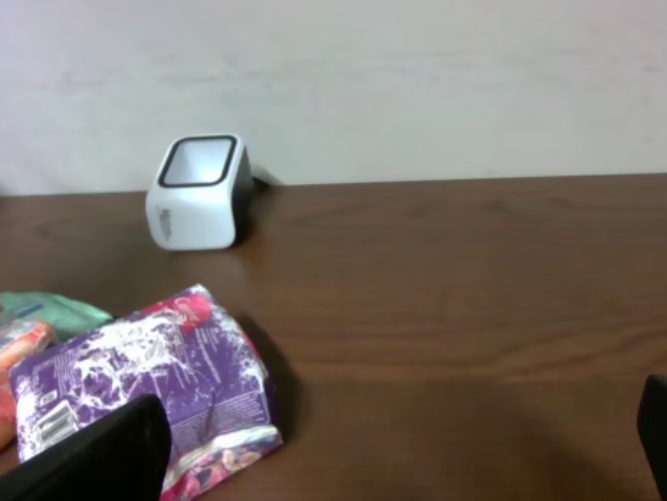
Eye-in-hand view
### To move the scanner away from the middle of the image, do I slide it right or left?
Left

### To get the scanner more centred, should the arm rotate the camera a bit right?
No

